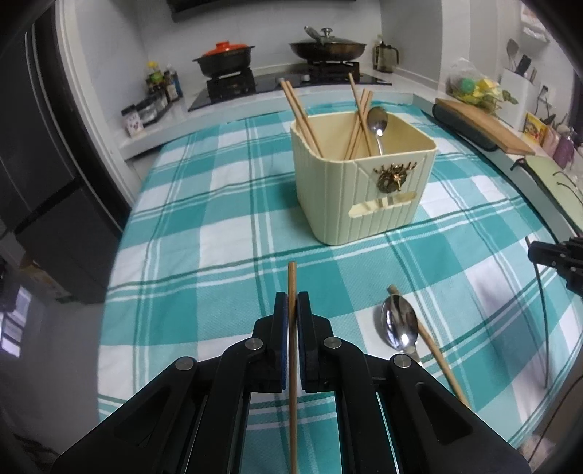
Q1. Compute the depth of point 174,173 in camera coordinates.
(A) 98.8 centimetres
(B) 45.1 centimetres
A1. B

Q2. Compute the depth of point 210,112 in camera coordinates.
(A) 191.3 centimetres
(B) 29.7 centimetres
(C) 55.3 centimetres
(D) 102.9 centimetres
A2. C

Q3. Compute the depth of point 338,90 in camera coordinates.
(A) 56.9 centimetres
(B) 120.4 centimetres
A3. A

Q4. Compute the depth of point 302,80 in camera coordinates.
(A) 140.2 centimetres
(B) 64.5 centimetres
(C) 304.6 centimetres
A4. B

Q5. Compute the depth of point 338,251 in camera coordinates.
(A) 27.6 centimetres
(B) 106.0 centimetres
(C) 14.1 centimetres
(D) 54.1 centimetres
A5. A

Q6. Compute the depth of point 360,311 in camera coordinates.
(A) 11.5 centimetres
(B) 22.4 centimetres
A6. B

